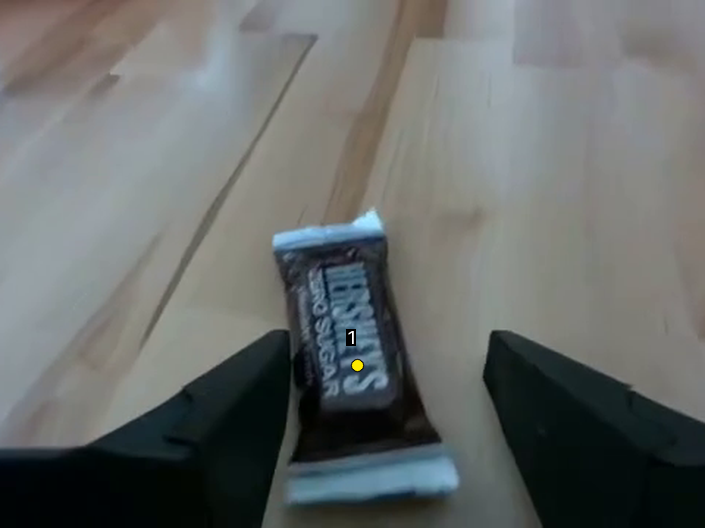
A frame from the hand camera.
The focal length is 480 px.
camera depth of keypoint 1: 10.3 cm
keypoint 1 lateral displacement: 0.8 cm left
